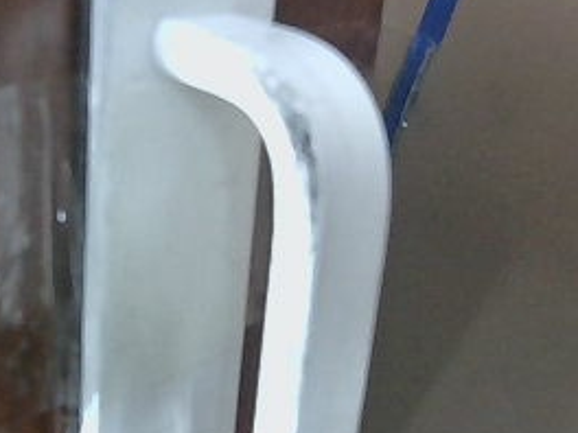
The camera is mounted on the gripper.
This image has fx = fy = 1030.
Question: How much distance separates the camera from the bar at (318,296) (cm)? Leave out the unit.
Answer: 12.1

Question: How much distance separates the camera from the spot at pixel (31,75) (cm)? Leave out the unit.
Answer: 13.0

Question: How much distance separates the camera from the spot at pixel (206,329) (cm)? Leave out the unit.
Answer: 15.0

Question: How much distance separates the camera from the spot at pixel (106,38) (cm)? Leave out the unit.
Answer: 12.9

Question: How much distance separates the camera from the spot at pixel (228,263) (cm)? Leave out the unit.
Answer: 14.8

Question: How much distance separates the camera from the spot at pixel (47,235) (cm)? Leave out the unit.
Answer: 13.9

